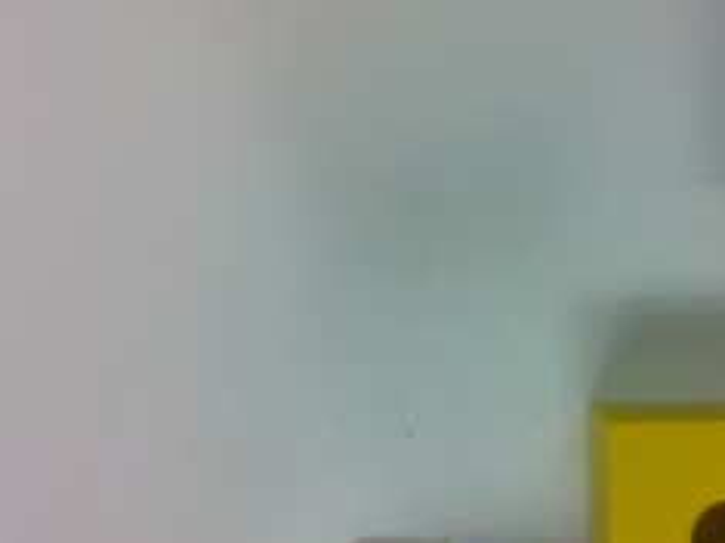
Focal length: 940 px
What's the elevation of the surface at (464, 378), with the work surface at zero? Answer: 0 cm.
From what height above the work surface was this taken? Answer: 22 cm.
